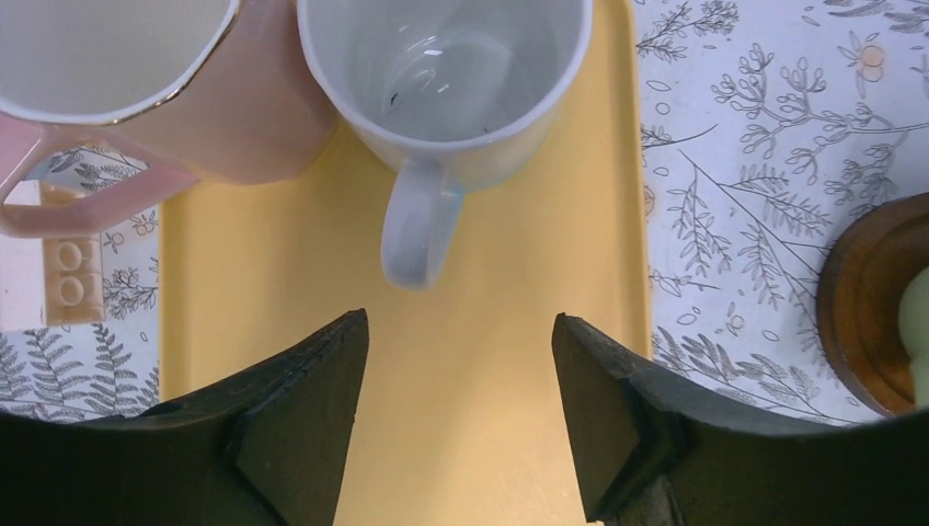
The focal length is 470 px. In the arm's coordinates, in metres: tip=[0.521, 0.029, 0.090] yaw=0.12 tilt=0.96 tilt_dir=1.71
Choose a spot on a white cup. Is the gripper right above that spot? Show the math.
White cup: at (446, 73)
Spot straight below the gripper: (464, 321)
Gap right in the image ≈ -0.009 m
Gap up in the image ≈ 0.117 m
Image right, in the arm's axes = (cos(yaw), sin(yaw)) = (cos(0.12), sin(0.12)) = (0.993, 0.120)
Image up, in the arm's axes = (-sin(yaw), cos(yaw)) = (-0.120, 0.993)
Move = gap right × image right + gap up × image up = -0.009 × (0.993, 0.120) + 0.117 × (-0.120, 0.993) = (-0.023, 0.115) m
Target = tip + move = (0.521, 0.029) + (-0.023, 0.115) = (0.498, 0.144) m
Length of the move = √((-0.023)² + 0.115²) = 0.117 m
Lined up (within 0.02 m)? 0.117 ≥ 0.02, so no
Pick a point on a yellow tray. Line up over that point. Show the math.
Yellow tray: at (459, 454)
Spot straight below the gripper: (464, 321)
Gap right in the image ≈ -0.002 m
Gap up in the image ≈ -0.062 m
Image right, in the arm's axes = (cos(yaw), sin(yaw)) = (cos(0.12), sin(0.12)) = (0.993, 0.120)
Image up, in the arm's axes = (-sin(yaw), cos(yaw)) = (-0.120, 0.993)
Move = gap right × image right + gap up × image up = -0.002 × (0.993, 0.120) + (-0.062) × (-0.120, 0.993) = (0.005, -0.062) m
Target = tip + move = (0.521, 0.029) + (0.005, -0.062) = (0.526, -0.033) m
Length of the move = √(0.005² + (-0.062)²) = 0.062 m
Lined up already (within 0.02 m)? 0.062 ≥ 0.02, so no
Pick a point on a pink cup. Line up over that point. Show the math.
Pink cup: at (98, 59)
Spot straight below the gripper: (464, 321)
Gap right in the image ≈ -0.102 m
Gap up in the image ≈ 0.074 m
Image right, in the arm's axes = (cos(yaw), sin(yaw)) = (cos(0.12), sin(0.12)) = (0.993, 0.120)
Image up, in the arm's axes = (-sin(yaw), cos(yaw)) = (-0.120, 0.993)
Move = gap right × image right + gap up × image up = -0.102 × (0.993, 0.120) + 0.074 × (-0.120, 0.993) = (-0.110, 0.061) m
Target = tip + move = (0.521, 0.029) + (-0.110, 0.061) = (0.411, 0.090) m
Length of the move = √((-0.110)² + 0.061²) = 0.126 m
Lined up already (within 0.02 m)? 0.126 ≥ 0.02, so no
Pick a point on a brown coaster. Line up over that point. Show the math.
Brown coaster: at (879, 256)
Spot straight below the gripper: (464, 321)
Gap right in the image ≈ 0.185 m
Gap up in the image ≈ 0.030 m
Image right, in the arm's axes = (cos(yaw), sin(yaw)) = (cos(0.12), sin(0.12)) = (0.993, 0.120)
Image up, in the arm's axes = (-sin(yaw), cos(yaw)) = (-0.120, 0.993)
Move = gap right × image right + gap up × image up = 0.185 × (0.993, 0.120) + 0.030 × (-0.120, 0.993) = (0.180, 0.052) m
Target = tip + move = (0.521, 0.029) + (0.180, 0.052) = (0.701, 0.081) m
Length of the move = √(0.180² + 0.052²) = 0.187 m
Lined up already (within 0.02 m)? 0.187 ≥ 0.02, so no
